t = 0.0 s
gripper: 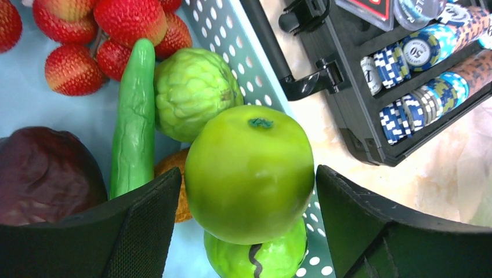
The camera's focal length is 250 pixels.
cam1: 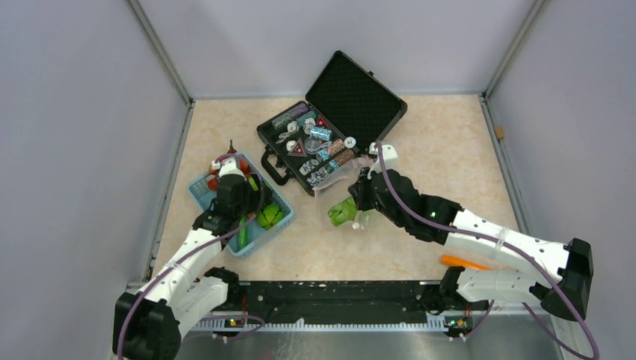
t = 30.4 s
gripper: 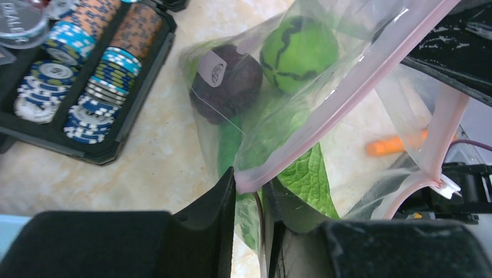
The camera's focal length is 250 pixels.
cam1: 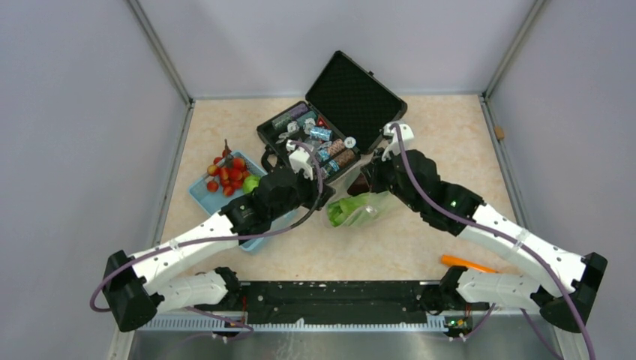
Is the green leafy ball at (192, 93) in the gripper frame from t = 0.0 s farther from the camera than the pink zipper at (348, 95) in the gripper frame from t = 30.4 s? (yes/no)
Yes
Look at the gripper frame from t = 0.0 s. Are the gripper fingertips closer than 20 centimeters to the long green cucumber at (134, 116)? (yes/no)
Yes
